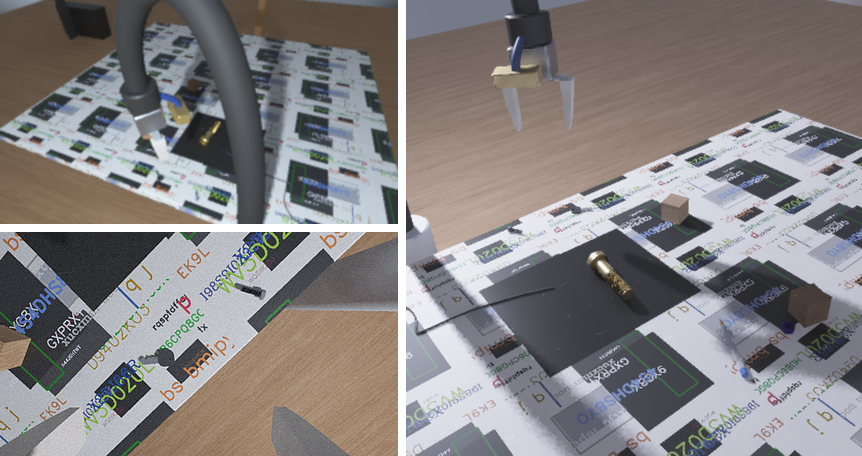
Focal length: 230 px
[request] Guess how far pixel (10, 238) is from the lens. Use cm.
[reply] 25.4 cm
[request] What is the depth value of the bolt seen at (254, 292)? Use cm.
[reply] 24.4 cm
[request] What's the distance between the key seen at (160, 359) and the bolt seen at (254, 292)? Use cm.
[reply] 12.5 cm
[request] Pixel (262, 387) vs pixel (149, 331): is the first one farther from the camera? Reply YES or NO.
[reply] YES
